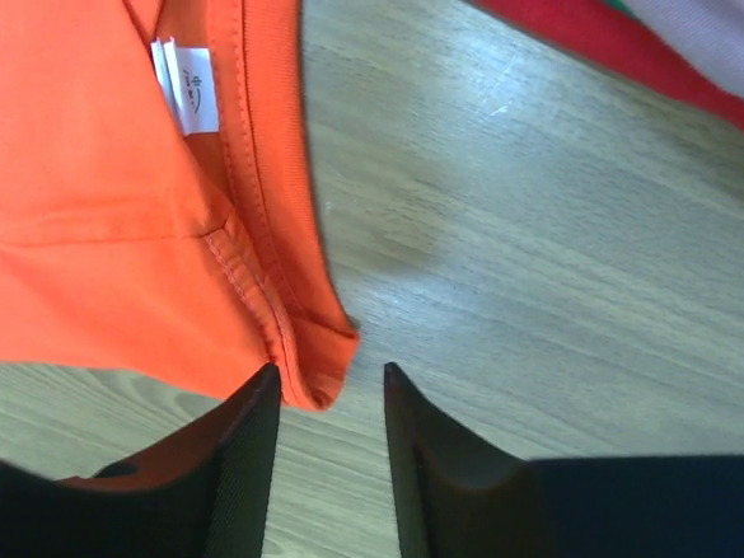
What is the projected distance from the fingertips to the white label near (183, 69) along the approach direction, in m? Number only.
0.073

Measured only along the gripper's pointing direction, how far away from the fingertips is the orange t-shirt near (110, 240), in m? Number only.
0.053

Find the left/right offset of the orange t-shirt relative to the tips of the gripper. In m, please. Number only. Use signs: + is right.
-0.080

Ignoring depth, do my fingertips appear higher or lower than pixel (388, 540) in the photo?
Higher

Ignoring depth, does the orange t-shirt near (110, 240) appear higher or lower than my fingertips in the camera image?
Higher

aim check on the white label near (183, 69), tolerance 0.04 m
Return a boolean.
False

